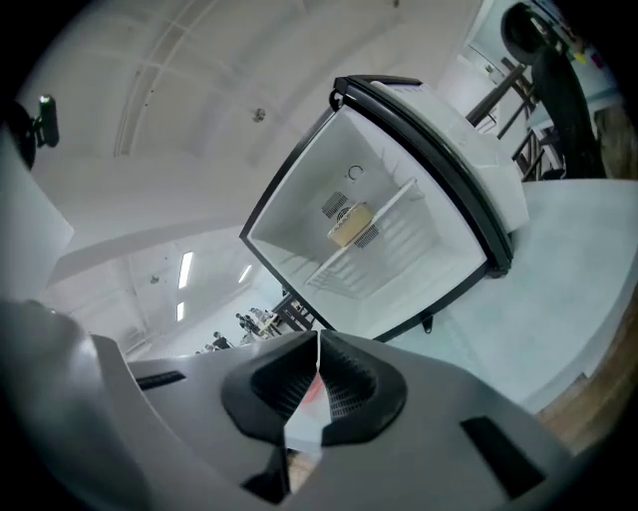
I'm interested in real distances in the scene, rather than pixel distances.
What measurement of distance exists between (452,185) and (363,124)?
0.183 meters

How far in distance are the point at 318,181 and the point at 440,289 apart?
391 millimetres

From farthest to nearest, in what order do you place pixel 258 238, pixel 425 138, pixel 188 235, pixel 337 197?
pixel 188 235 > pixel 337 197 > pixel 258 238 > pixel 425 138

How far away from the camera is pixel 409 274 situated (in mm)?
401

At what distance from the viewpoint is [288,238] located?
463 millimetres

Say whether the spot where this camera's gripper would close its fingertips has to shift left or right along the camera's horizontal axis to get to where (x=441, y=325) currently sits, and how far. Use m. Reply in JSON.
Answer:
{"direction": "right", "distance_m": 0.252}

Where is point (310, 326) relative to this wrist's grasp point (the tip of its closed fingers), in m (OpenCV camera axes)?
(-0.078, 0.558, 1.113)

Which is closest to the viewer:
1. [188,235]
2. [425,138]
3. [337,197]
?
[425,138]

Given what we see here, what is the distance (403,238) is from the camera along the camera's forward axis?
42.2cm

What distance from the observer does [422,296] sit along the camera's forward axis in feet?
0.958

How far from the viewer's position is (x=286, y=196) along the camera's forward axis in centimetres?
32.9

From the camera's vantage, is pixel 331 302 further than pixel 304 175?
Yes

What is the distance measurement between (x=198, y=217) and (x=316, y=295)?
55.52 inches

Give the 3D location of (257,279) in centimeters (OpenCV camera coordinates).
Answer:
(-209.9, 81.4, 479.3)

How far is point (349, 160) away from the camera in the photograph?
1.299ft

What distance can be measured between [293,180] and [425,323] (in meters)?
0.418

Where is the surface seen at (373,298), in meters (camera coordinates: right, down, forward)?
(0.172, 0.141, 0.465)

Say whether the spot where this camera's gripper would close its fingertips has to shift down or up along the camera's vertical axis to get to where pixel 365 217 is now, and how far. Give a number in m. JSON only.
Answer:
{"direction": "up", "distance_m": 0.130}

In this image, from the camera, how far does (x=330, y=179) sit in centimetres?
42.3

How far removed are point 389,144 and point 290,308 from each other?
4.117 feet

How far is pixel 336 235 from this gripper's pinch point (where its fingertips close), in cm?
22.8

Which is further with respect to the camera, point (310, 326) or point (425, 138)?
point (310, 326)

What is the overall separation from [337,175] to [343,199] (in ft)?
0.247

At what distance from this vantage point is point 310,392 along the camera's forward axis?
1.104 ft

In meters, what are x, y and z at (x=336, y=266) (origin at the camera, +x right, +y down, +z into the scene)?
(0.055, 0.039, 0.514)

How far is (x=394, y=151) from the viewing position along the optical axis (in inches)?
8.66

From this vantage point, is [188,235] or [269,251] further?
[188,235]
